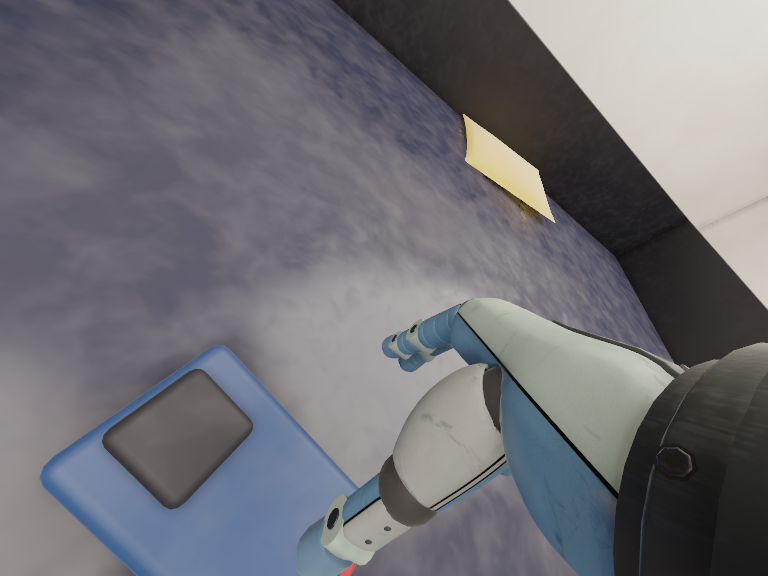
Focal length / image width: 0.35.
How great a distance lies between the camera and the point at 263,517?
0.510ft

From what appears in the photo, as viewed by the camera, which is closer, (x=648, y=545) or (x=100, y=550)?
(x=648, y=545)

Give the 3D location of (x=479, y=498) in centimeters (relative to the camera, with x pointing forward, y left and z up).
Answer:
(29.5, -9.6, -21.2)

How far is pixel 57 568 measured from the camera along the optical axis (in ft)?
0.46

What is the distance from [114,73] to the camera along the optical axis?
292 mm

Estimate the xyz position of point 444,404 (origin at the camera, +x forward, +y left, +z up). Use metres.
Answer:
(0.074, -0.015, -0.029)

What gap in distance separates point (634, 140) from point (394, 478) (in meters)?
2.45

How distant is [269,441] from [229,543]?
46 millimetres

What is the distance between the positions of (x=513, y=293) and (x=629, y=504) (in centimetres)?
57.1

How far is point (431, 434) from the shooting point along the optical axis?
73 millimetres

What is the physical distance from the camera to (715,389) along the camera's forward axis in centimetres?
3.6

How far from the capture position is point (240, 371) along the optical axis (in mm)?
180

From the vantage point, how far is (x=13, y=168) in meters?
0.21

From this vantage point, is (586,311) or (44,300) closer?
(44,300)

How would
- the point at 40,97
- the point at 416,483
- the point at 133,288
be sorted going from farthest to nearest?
the point at 40,97
the point at 133,288
the point at 416,483

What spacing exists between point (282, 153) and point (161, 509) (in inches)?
14.49

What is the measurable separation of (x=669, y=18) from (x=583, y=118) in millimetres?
1066

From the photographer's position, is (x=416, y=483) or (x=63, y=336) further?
(x=63, y=336)

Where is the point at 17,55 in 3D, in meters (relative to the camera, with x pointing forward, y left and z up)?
(0.246, 0.307, 0.195)

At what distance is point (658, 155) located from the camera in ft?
5.96

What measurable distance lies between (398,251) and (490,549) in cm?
33.9

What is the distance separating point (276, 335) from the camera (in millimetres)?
257

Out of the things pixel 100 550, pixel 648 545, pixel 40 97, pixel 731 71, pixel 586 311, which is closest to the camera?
pixel 648 545
